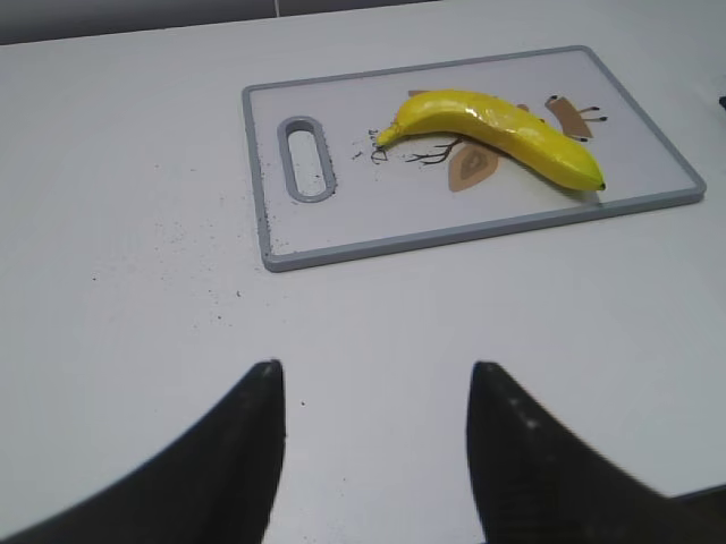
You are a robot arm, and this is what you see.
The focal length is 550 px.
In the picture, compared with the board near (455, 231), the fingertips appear lower.
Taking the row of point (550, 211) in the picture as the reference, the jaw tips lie below it.
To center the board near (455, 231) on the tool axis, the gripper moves 6.5 centimeters to the right and 6.0 centimeters down.
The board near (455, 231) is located 31.8 centimeters from the end effector's fingertips.
